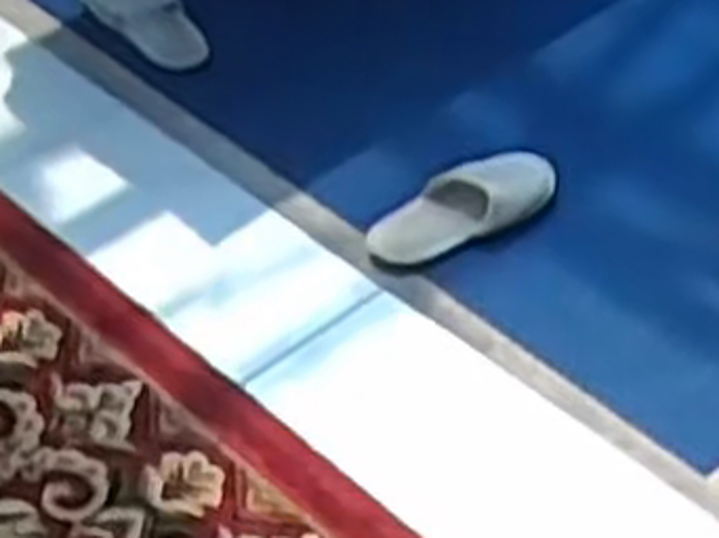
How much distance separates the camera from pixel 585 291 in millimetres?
1709

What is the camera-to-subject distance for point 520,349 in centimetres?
163.9

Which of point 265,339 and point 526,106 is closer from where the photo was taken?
point 265,339

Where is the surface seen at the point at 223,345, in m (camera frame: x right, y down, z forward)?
(-0.147, 0.083, 1.681)

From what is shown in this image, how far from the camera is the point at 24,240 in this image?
1699 millimetres

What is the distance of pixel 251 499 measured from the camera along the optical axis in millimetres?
1492

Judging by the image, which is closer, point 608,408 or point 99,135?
point 608,408

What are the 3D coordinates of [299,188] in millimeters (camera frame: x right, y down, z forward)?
(-69, -92, 1786)

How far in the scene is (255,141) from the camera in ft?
5.879

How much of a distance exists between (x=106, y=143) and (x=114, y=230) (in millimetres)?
123

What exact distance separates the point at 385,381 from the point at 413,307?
9.4cm

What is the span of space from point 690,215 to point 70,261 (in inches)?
27.97

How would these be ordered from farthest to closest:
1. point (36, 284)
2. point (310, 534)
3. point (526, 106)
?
point (526, 106), point (36, 284), point (310, 534)

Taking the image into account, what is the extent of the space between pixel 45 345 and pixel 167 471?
205 millimetres

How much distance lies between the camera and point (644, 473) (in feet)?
5.131

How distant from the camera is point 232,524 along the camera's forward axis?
1.472 meters

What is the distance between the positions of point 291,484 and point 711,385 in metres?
0.459

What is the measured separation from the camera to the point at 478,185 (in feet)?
5.859

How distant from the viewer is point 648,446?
1.585 metres

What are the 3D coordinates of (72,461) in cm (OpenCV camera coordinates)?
(-28.1, 18.9, 151.7)

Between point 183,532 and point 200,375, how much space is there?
0.604 ft

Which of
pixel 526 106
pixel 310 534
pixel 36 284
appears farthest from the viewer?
pixel 526 106
